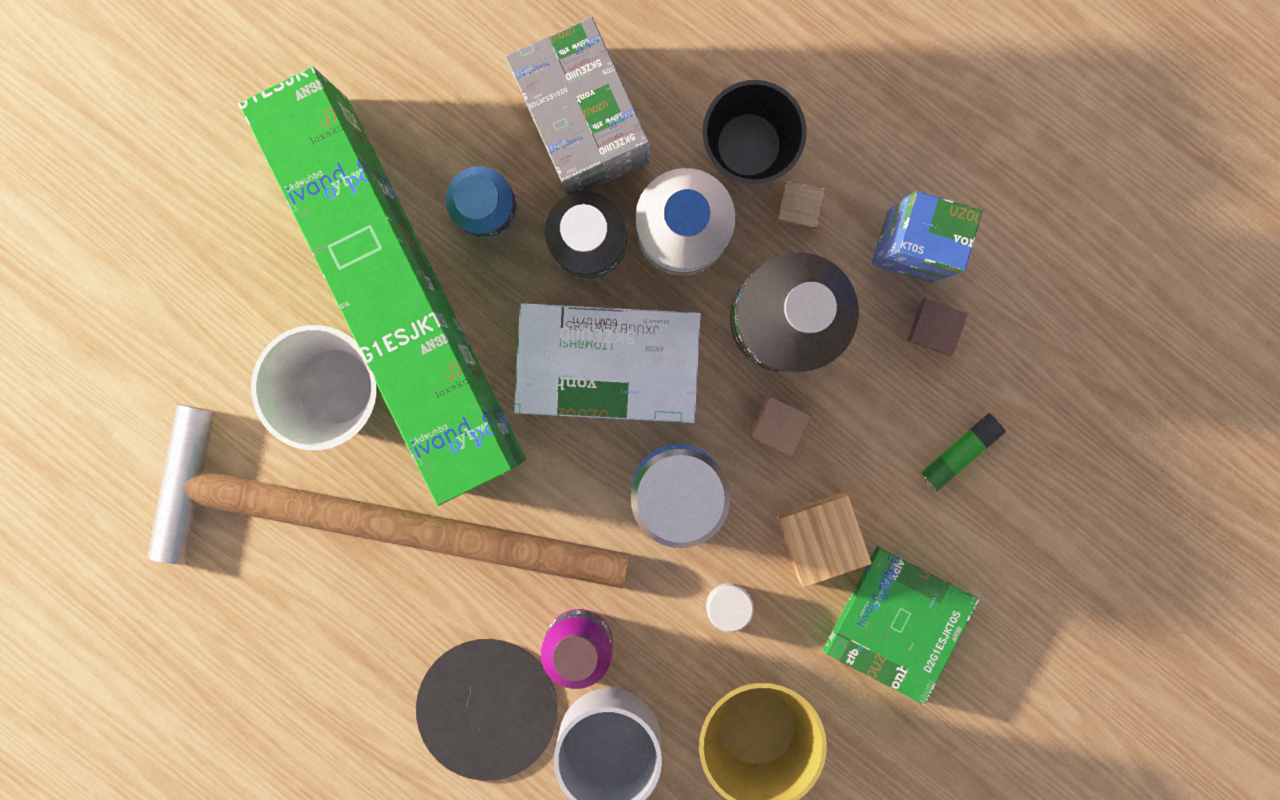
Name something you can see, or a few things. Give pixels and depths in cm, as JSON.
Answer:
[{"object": "bottle", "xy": [586, 234], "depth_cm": 160.8}]

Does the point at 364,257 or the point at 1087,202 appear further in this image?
the point at 1087,202

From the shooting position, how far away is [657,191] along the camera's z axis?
1.619 m

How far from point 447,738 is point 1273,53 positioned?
76.1 cm

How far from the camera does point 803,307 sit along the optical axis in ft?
4.788

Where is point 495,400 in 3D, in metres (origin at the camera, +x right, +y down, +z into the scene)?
(-0.101, 0.000, 1.740)

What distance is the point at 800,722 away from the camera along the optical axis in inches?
68.23

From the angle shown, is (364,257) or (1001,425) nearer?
(364,257)

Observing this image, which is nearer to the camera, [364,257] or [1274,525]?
[364,257]

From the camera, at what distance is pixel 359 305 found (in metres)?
1.570

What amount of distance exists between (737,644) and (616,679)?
0.090 metres

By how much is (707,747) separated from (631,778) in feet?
0.323

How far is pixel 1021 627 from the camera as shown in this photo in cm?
176.2

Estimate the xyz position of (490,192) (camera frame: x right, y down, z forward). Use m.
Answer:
(-0.101, -0.140, 1.667)

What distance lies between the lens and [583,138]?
1.601 m

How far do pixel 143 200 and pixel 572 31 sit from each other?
36.2cm

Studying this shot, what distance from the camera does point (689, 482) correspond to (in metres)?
1.640

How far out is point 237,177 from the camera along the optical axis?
1760 mm
